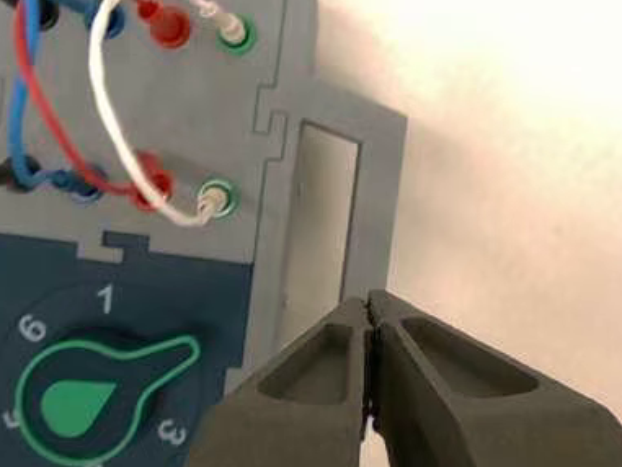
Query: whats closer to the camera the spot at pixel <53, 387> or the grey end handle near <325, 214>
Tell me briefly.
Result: The spot at pixel <53, 387> is closer.
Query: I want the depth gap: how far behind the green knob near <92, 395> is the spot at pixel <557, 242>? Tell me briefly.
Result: That's about 10 centimeters.
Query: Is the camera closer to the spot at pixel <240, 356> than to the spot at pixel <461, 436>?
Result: No.
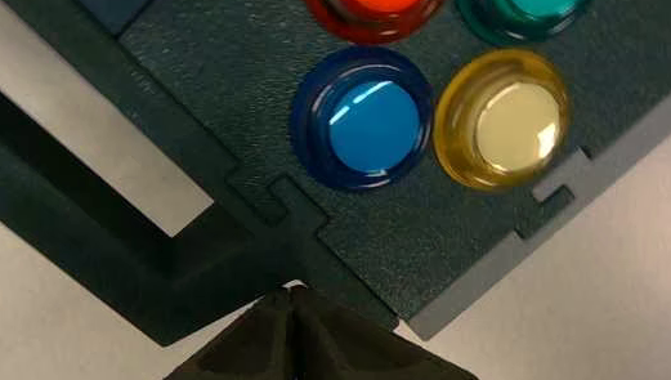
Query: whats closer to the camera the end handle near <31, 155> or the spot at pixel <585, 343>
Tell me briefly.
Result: The end handle near <31, 155> is closer.
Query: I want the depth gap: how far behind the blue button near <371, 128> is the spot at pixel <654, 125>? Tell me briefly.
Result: That's about 3 centimeters.
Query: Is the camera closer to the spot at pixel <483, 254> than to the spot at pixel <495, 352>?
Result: Yes.
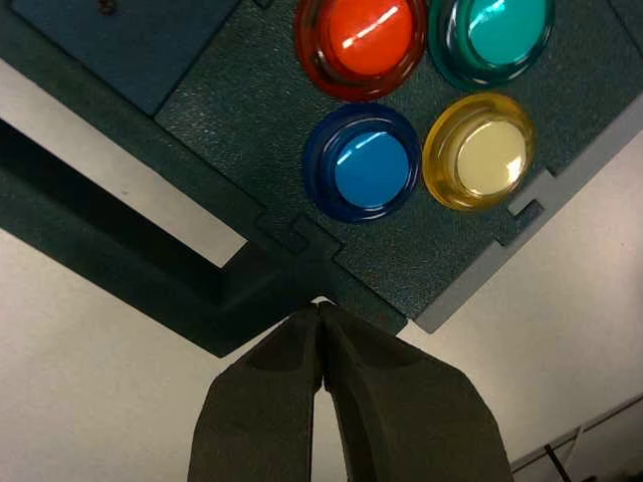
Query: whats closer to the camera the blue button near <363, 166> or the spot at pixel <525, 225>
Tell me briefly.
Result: The blue button near <363, 166> is closer.
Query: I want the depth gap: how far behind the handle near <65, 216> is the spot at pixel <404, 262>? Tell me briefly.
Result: That's about 3 centimeters.
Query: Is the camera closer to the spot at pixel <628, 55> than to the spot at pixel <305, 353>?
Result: No.
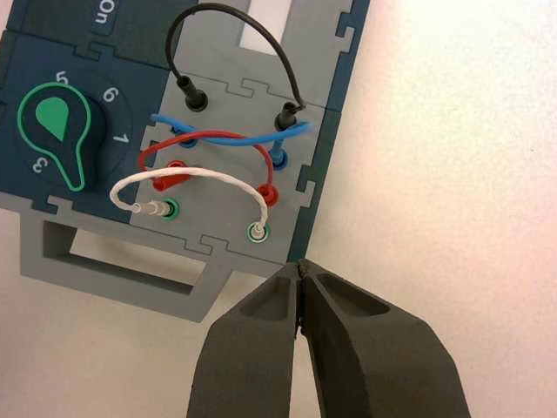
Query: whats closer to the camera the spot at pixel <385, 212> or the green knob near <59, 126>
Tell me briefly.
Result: The green knob near <59, 126> is closer.
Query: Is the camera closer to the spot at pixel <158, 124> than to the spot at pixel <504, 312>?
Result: Yes.
